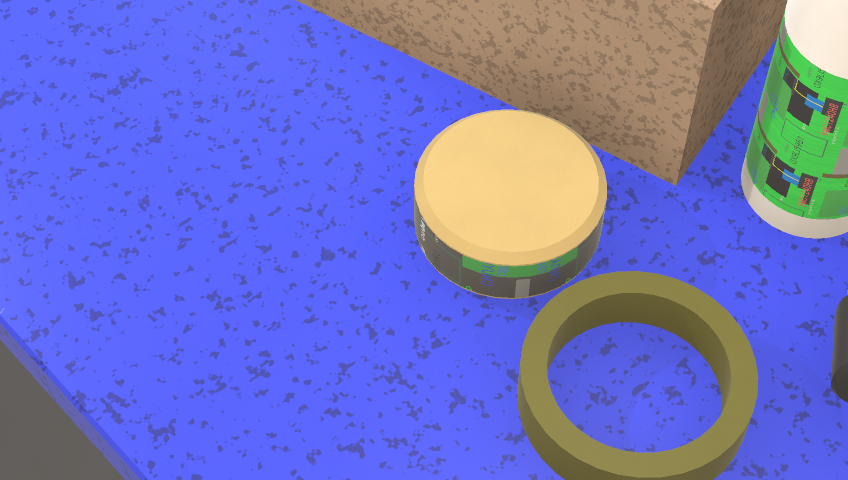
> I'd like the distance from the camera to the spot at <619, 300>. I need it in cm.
about 70.5 cm
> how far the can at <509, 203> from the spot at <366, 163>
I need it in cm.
about 8.7 cm
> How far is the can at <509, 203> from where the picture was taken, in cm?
about 71.3 cm
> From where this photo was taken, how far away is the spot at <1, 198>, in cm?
about 75.7 cm
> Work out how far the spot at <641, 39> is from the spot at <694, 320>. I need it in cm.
about 12.2 cm
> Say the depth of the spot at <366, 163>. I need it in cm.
about 76.9 cm
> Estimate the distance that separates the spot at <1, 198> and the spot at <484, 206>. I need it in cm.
about 22.5 cm
